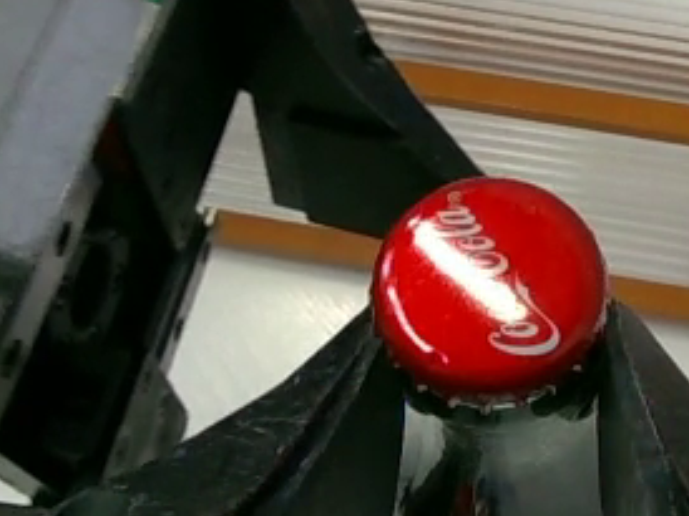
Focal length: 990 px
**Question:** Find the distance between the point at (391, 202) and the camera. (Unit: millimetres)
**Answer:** 244 mm

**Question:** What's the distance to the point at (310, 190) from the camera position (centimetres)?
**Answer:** 25.2 cm

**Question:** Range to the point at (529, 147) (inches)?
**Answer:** 25.4 in

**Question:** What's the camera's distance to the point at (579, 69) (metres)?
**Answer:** 0.654 m

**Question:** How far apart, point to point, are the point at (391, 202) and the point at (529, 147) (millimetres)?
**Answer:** 421 mm

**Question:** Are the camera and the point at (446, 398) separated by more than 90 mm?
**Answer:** yes

